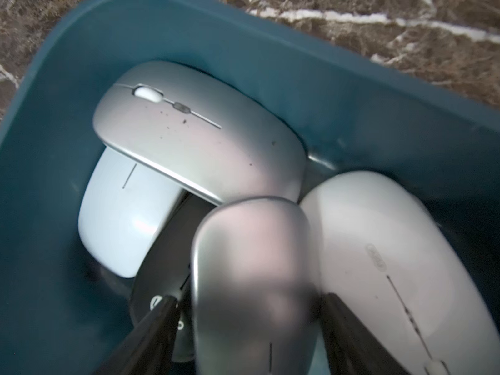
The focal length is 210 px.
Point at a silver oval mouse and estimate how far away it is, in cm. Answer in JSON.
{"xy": [172, 117], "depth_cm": 9.8}
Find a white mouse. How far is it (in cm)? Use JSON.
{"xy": [131, 199], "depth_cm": 12.1}
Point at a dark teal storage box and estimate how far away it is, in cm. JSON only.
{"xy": [8, 288], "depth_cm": 10.3}
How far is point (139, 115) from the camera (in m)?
0.098
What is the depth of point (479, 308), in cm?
8.2
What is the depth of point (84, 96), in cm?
11.1
